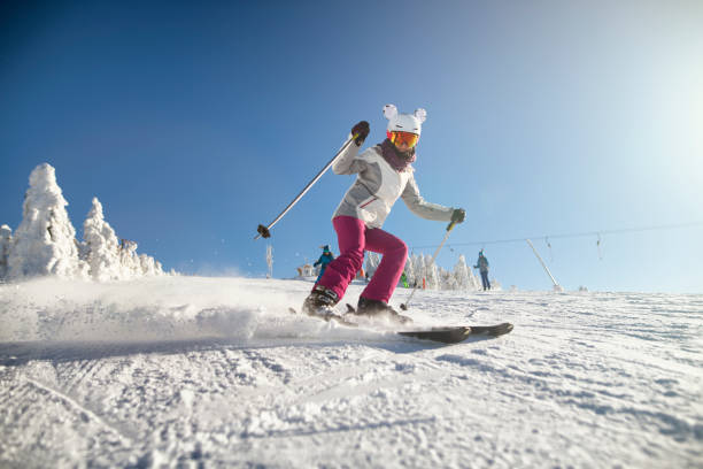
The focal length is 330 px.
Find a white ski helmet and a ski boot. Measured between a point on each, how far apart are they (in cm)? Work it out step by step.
White ski helmet: pixel (404, 120), depth ≈ 249.0 cm
Ski boot: pixel (379, 310), depth ≈ 209.3 cm
Gap across the image ≈ 134.6 cm
Depth gap = 249.0 − 209.3 = 39.7 cm
Straight-line distance = √(gap across the image² + depth gap²) = √(134.6² + 39.7²) = 140.3 cm
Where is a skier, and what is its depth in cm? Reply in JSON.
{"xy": [371, 215], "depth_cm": 231.1}
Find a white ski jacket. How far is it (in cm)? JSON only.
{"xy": [380, 189], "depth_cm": 232.0}
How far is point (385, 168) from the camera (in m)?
2.353
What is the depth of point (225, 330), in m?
1.505
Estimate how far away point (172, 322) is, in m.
1.500
